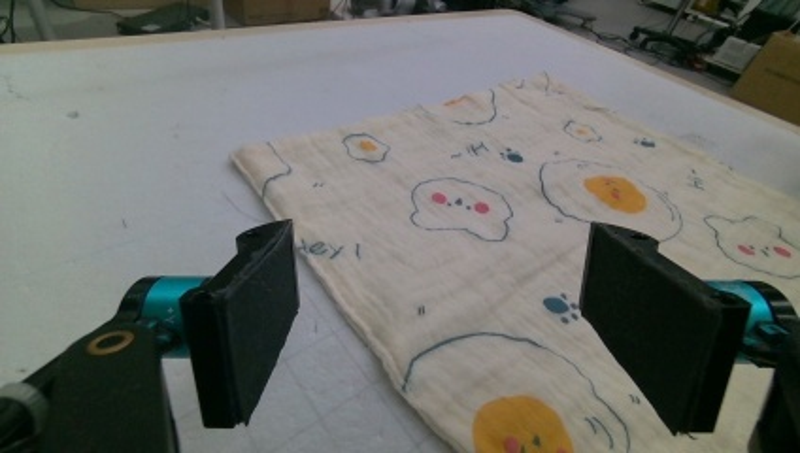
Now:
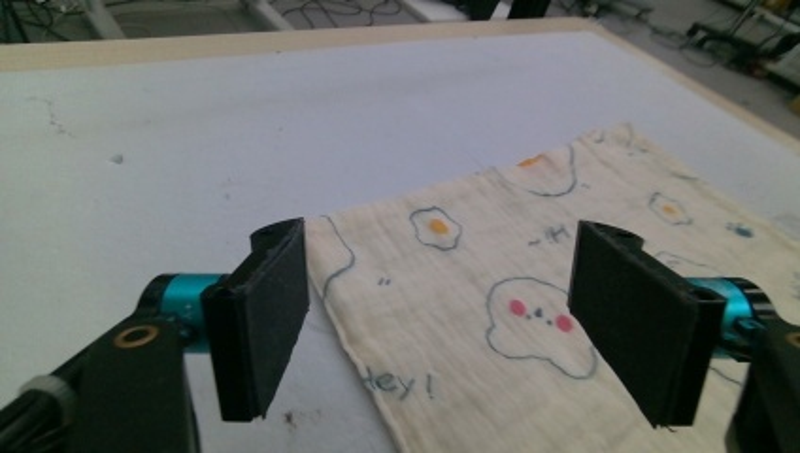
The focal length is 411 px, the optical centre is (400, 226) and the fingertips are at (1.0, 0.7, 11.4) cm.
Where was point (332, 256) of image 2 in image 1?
[271, 167]
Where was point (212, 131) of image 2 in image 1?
[161, 93]
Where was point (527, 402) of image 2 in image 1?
[444, 256]
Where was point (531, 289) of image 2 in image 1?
[452, 186]
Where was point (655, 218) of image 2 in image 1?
[569, 137]
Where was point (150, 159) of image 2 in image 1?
[103, 114]
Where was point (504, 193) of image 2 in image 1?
[429, 123]
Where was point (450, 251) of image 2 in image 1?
[378, 163]
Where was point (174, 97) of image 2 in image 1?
[125, 72]
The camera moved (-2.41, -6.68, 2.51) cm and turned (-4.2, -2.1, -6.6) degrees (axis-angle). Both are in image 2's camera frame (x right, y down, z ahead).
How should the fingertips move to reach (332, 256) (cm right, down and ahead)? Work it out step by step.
In image 1: (271, 167)
Lens distortion: small
Corrected for the turn = (271, 167) rotated by (4.2, 2.1, 6.6) degrees = (295, 123)
Shift in y = 123 - 256 = -133 px
Pixels from centre = 123 - 226 = -103 px
Depth = (focal length * move down - pixels from centre * move ahead) / shift = (411 * (-6.68) - (-103) * 2.51) / (-133) = (-2745.48 - (-258.53)) / (-133) = -2486.95 / (-133) = 18.7 cm
Right of the camera = (x - centre x) * depth / focal length = (332 - 400) * 18.7 / 411 = -3.1 cm
Down from the camera = (y - centre y) * depth / focal length = (256 - 226) * 18.7 / 411 = 1.4 cm
From the fingertips = (right, down, depth) - fingertips = (-3.1, 1.4, 18.7) - (1.0, 0.7, 11.4) = (-4.1, 0.7, 7.3) cm
Between the fingers? no
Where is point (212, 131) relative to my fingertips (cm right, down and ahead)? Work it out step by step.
In image 1: (161, 93)
Lens distortion: small
Corrected for the turn = (161, 93) rotated by (4.2, 2.1, 6.6) degrees = (193, 36)
Shift in y = 36 - 131 = -95 px
Pixels from centre = 36 - 226 = -190 px
Depth = (focal length * move down - pixels from centre * move ahead) / shift = (411 * (-6.68) - (-190) * 2.51) / (-95) = (-2745.48 - (-476.9)) / (-95) = -2268.58 / (-95) = 23.9 cm
Right of the camera = (x - centre x) * depth / focal length = (212 - 400) * 23.9 / 411 = -10.9 cm
Down from the camera = (y - centre y) * depth / focal length = (131 - 226) * 23.9 / 411 = -5.5 cm
From the fingertips = (right, down, depth) - fingertips = (-10.9, -5.5, 23.9) - (1.0, 0.7, 11.4) = (-11.9, -6.2, 12.5) cm
Between the fingers? no
